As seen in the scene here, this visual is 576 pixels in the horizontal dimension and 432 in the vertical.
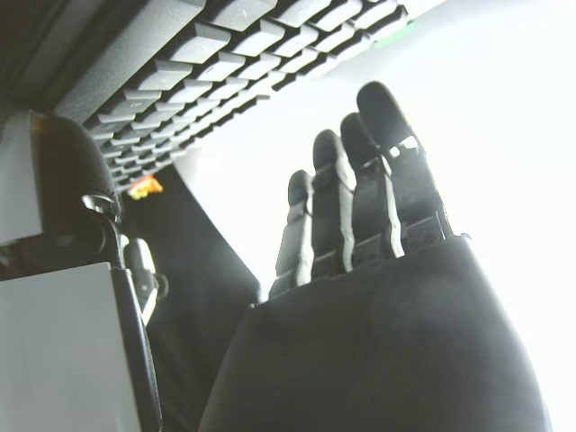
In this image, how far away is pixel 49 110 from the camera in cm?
9.4
